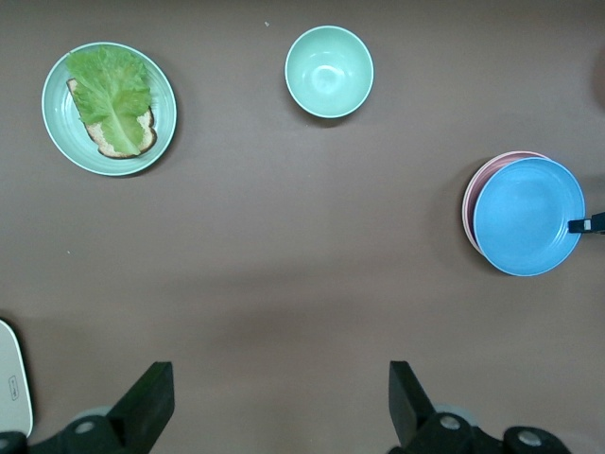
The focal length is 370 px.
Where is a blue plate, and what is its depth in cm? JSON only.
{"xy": [527, 216], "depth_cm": 64.4}
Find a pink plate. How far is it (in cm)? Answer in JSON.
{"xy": [472, 194], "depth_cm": 62.4}
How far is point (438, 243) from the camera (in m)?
0.65
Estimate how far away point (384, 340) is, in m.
0.66
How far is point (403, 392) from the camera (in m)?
0.12
